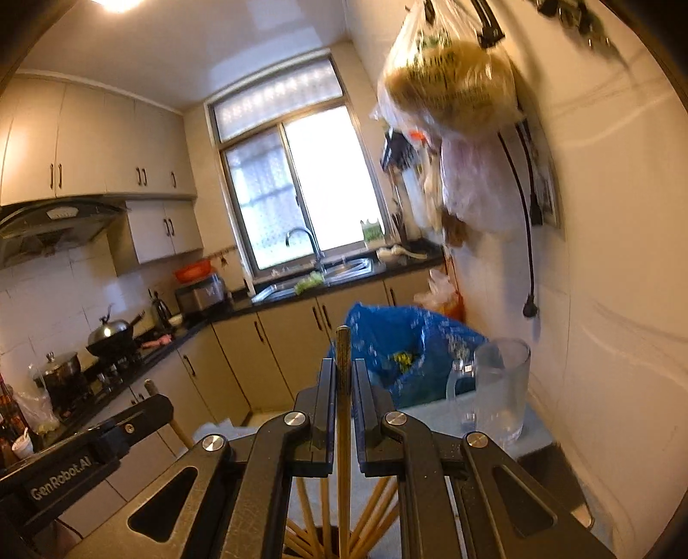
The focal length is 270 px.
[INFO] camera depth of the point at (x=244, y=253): 1.98 m
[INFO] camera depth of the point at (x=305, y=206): 1.89 m
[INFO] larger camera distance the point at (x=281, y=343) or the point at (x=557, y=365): The point at (x=281, y=343)
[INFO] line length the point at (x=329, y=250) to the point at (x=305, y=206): 0.38 m
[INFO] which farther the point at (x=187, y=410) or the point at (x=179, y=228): The point at (x=179, y=228)
